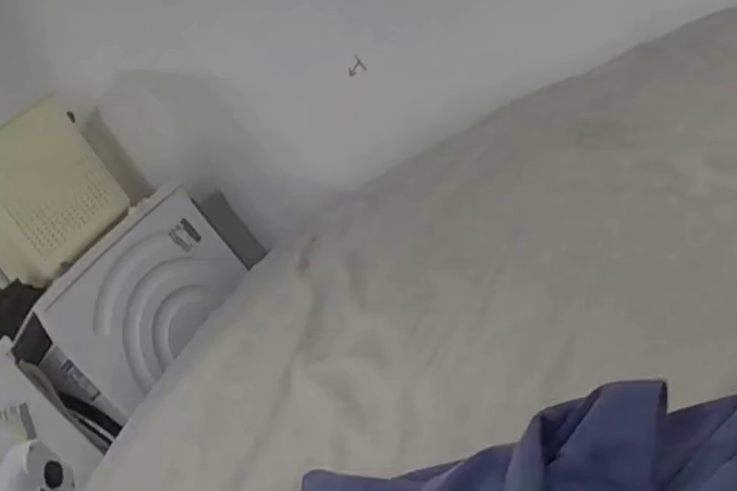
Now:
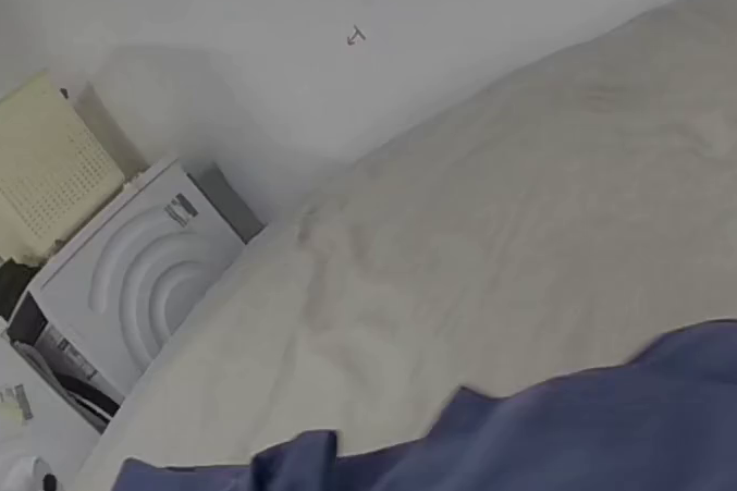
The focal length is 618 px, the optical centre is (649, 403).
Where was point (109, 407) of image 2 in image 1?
[112, 428]
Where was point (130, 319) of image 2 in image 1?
[133, 342]
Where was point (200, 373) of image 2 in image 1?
[200, 400]
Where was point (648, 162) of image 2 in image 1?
[630, 200]
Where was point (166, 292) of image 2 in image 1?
[167, 317]
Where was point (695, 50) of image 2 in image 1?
[681, 86]
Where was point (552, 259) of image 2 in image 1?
[536, 295]
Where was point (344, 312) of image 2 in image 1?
[339, 344]
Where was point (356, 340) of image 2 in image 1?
[350, 371]
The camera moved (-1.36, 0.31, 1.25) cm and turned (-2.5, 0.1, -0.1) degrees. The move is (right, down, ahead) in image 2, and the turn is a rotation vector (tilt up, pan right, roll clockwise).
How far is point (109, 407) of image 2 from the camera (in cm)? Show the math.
Same point in image 1: (112, 428)
Lens distortion: too large to triangulate
Depth by eye ≈ 101.6 cm
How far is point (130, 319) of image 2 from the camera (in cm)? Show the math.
Same point in image 1: (133, 342)
Lens distortion: too large to triangulate
Depth by eye ≈ 105.0 cm
